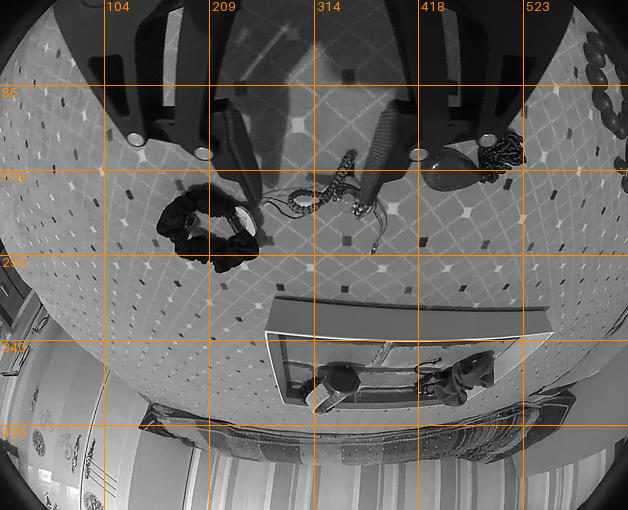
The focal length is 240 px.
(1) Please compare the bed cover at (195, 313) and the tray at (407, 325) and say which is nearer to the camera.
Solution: The tray is closest.
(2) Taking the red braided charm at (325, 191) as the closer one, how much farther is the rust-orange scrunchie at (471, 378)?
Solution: Close to 12.7 centimetres.
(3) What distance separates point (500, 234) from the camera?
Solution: The camera is 14.0 centimetres from point (500, 234).
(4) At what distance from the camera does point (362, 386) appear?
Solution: Roughly 34.0 centimetres from the viewpoint.
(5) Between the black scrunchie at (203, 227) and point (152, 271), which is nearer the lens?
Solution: The black scrunchie at (203, 227), it seems.
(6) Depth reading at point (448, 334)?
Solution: 18.2 centimetres or so.
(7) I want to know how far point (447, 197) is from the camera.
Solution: The depth is 12.9 centimetres.
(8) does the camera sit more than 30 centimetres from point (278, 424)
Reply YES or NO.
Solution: YES
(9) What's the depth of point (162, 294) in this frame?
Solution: That's 22.3 centimetres.
